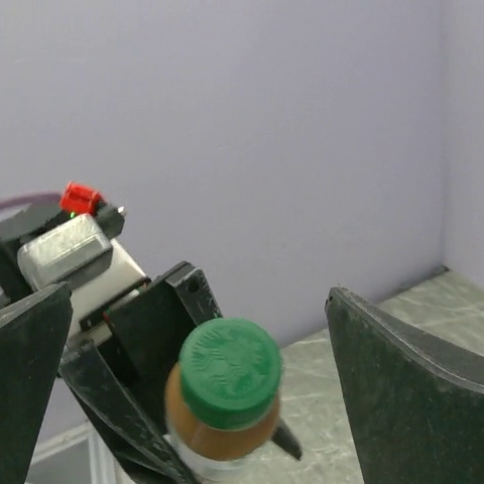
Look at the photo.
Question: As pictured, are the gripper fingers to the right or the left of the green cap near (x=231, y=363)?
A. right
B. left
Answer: B

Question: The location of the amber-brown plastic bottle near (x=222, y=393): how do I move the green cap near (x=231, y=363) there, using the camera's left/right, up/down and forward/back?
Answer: 0.4 cm to the left / 0.9 cm down / 0.6 cm back

